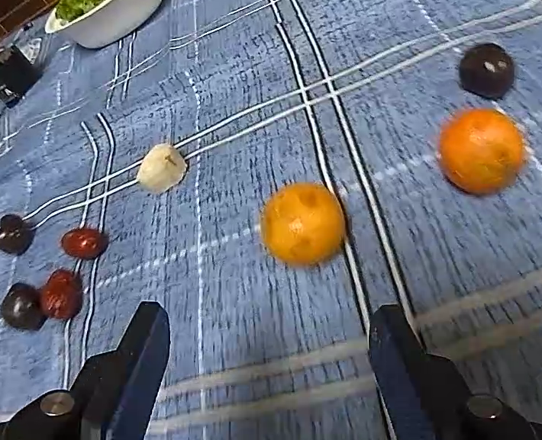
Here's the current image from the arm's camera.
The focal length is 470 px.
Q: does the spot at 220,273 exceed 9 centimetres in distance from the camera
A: yes
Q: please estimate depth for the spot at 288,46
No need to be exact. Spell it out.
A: twenty-nine centimetres
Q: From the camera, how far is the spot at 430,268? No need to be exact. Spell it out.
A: seventeen centimetres
